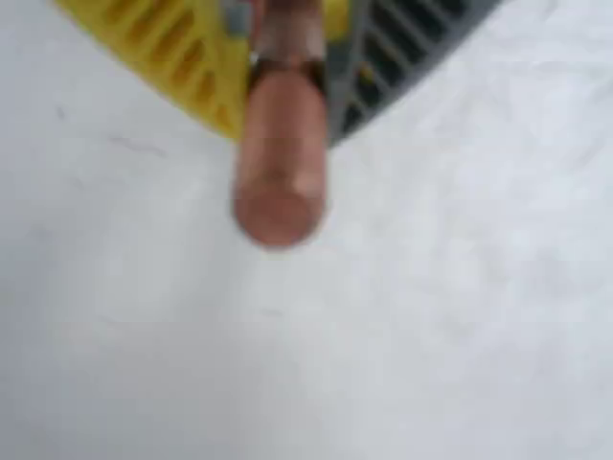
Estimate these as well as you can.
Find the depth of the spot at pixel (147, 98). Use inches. 5 in.
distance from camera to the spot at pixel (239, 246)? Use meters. 0.16 m.
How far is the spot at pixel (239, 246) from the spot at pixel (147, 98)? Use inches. 2 in.
